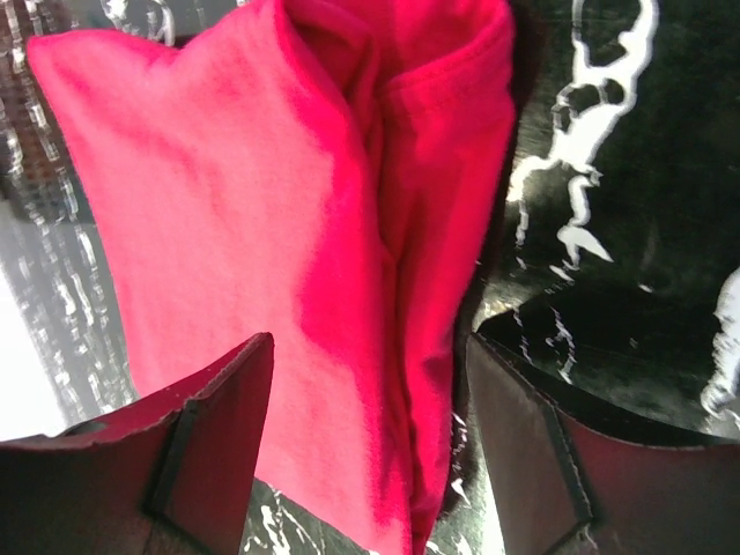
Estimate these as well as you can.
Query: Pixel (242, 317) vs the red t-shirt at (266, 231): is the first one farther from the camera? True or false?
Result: True.
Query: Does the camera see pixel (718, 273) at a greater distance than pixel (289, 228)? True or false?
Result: False.
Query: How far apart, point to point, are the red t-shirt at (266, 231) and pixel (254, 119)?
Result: 3.8 cm.
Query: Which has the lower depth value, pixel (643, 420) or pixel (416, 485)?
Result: Pixel (643, 420).
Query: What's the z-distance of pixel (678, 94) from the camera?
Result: 9.5 cm.
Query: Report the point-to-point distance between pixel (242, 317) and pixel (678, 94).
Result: 15.9 cm.
